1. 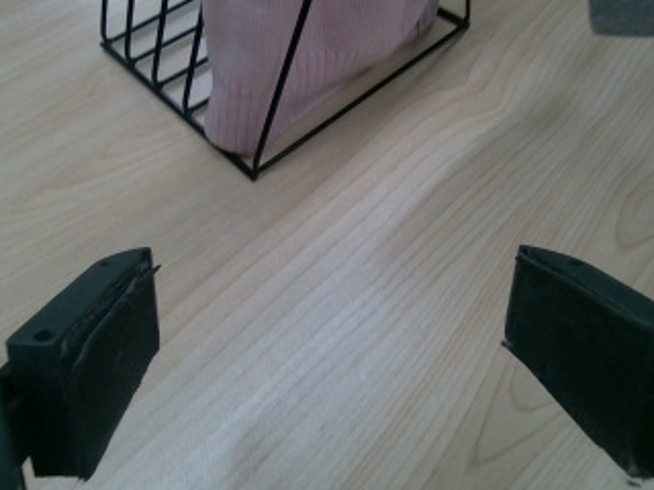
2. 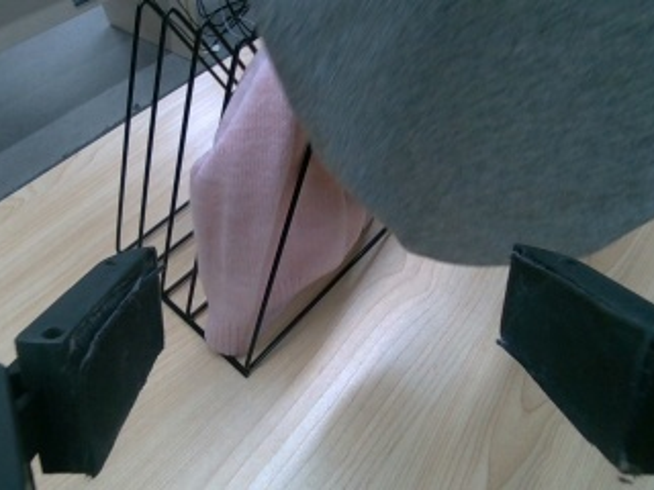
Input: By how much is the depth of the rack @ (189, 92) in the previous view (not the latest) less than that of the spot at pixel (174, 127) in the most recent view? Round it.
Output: 22 centimeters.
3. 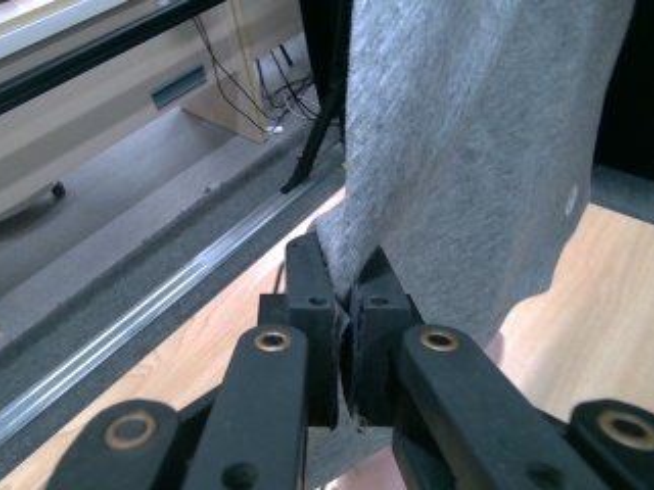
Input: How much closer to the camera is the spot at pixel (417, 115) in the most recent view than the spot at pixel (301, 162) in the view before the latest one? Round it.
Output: 12 centimeters.
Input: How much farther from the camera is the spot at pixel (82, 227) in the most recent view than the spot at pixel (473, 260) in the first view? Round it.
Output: 131 centimeters.
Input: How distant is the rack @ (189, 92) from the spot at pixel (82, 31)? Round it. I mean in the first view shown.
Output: 12 centimeters.
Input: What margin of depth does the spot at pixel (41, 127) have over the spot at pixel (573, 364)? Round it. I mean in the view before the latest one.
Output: 131 centimeters.
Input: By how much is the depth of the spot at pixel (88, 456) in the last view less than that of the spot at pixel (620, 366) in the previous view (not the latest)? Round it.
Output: 2 centimeters.
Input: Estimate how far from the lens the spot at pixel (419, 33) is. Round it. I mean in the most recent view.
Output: 8 centimeters.
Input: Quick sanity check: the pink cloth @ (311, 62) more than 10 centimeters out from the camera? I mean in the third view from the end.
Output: Yes.
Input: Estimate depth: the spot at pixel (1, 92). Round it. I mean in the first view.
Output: 26 centimeters.
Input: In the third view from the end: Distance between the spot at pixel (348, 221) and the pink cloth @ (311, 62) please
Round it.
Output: 8 centimeters.
